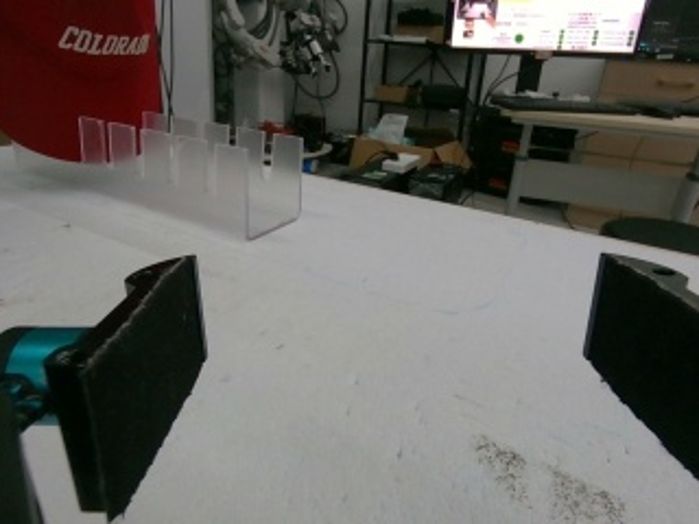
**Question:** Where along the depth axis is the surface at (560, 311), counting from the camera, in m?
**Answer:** About 0.276 m.

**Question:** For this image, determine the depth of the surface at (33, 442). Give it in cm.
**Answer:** 16.5 cm.

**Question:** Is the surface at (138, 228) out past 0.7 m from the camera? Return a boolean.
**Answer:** false

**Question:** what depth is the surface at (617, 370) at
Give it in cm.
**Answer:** I'd say 9.2 cm.

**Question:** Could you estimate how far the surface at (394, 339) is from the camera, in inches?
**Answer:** The depth is 9.4 in.

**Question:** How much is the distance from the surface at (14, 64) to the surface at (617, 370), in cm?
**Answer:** They're about 45.7 cm apart.

